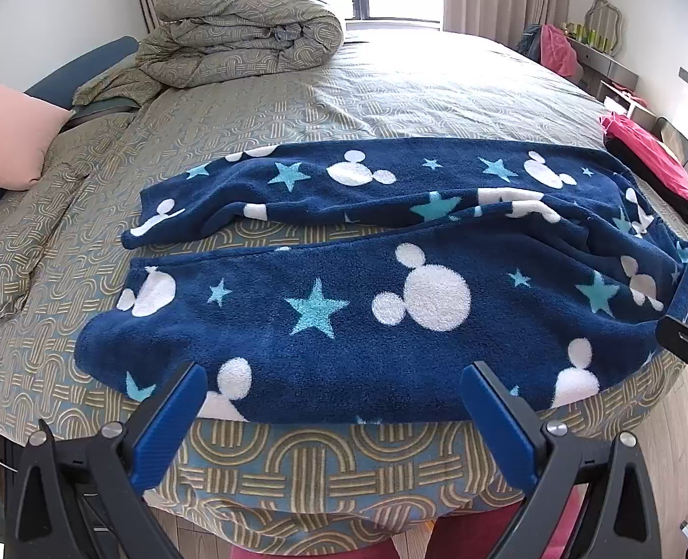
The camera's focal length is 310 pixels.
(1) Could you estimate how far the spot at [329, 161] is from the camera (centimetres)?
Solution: about 35.0cm
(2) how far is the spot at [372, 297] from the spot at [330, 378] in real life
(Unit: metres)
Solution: about 0.068m
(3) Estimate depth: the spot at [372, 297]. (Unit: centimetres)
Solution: about 22.1cm
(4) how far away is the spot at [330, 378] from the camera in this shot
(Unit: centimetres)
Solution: about 18.3cm
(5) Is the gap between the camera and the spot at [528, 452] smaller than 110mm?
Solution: yes
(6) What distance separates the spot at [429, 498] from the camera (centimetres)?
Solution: about 15.4cm
